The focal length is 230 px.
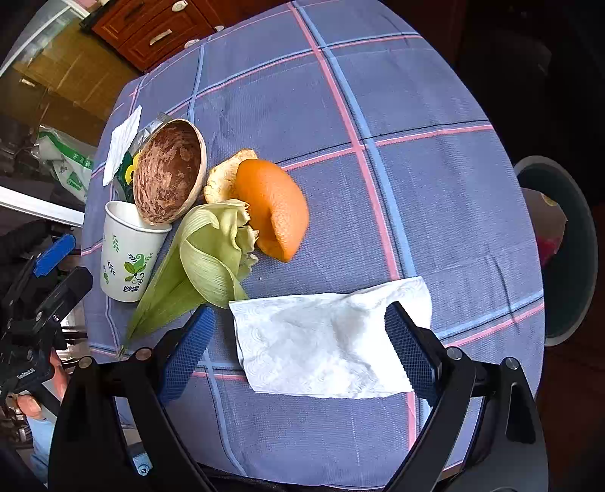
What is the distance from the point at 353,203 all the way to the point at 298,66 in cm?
17.2

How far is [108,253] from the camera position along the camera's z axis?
153 mm

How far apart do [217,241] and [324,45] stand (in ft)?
0.817

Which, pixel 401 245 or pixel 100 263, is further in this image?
pixel 100 263

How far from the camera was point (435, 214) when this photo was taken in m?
0.146

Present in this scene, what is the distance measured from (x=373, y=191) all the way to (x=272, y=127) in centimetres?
10.8

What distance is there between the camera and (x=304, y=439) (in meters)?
0.143

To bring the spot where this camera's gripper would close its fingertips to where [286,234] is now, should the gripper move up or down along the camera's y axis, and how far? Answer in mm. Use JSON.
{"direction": "up", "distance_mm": 43}

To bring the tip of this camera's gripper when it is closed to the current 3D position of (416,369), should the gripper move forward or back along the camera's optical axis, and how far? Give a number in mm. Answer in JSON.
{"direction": "back", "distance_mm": 57}

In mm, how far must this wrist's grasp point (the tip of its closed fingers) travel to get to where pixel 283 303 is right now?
23

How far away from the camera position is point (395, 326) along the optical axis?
96 millimetres

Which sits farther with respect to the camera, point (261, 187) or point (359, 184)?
point (359, 184)

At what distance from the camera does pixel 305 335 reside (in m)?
0.144

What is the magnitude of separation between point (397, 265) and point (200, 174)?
16.2cm

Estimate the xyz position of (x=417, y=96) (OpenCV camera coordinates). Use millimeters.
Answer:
(108, -135, 160)

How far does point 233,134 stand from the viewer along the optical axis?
0.204 m

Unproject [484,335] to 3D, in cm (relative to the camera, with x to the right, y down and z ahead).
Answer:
(13.6, 6.6, 12.1)

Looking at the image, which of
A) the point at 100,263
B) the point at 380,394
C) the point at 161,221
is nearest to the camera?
the point at 380,394

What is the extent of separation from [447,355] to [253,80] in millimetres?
290

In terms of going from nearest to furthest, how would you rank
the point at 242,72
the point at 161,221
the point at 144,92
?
1. the point at 161,221
2. the point at 242,72
3. the point at 144,92

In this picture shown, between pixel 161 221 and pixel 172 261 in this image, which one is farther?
pixel 161 221

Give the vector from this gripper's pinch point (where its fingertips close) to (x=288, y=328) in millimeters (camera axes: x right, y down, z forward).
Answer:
(-8, 18, 18)

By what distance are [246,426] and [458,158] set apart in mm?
288

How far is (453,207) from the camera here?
142mm

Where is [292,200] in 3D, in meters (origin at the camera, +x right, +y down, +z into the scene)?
(-0.004, -0.028, 0.147)

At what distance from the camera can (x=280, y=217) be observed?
0.141 meters

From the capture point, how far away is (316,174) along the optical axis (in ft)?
0.572
